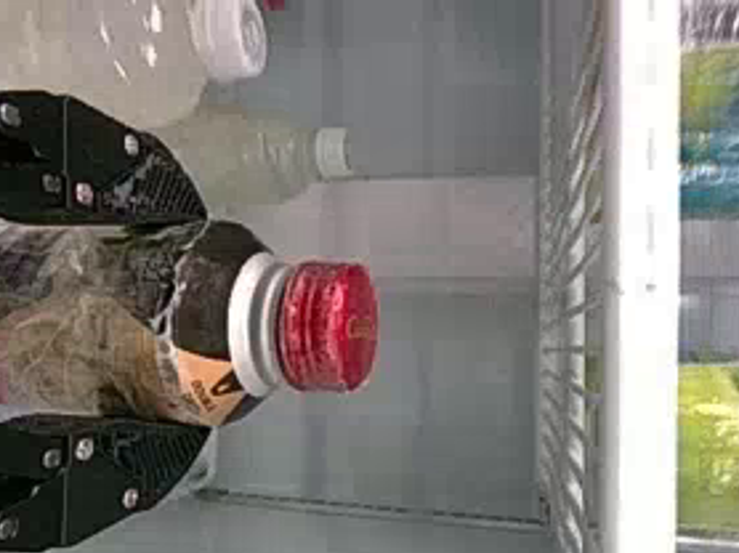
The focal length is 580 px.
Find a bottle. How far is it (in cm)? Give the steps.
Position in the image: (155, 325)
Edges: (158, 229), (158, 418)
Apparent size = 418 - 229 = 189 px
Physical size ≈ 5.4 cm
Depth = focal length · physical size / apparent size = 580 · 5.4 / 189 = 16.6 cm
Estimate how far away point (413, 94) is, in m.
0.50
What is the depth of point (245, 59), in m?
0.22
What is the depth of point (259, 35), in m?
0.23
